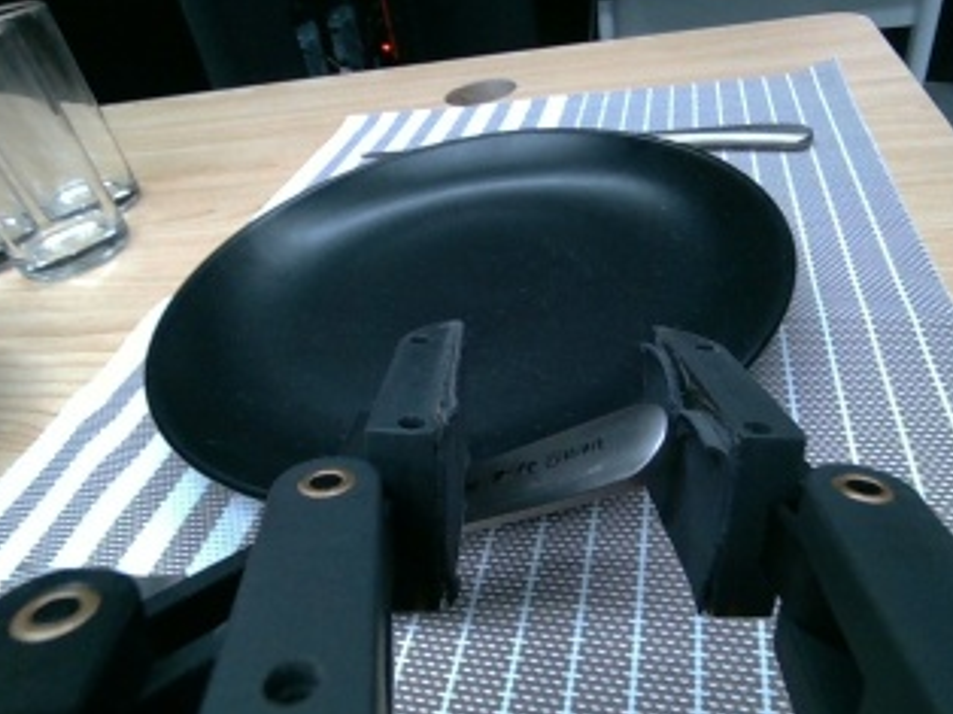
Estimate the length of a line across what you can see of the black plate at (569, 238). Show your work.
Physical size ≈ 20.4 cm
Edges: (145, 374), (787, 225)
Apparent size = √((787 − 145)² + (374 − 225)²) = 659 px
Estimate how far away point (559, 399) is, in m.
0.192
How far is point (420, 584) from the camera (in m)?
0.078
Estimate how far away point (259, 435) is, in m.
0.190
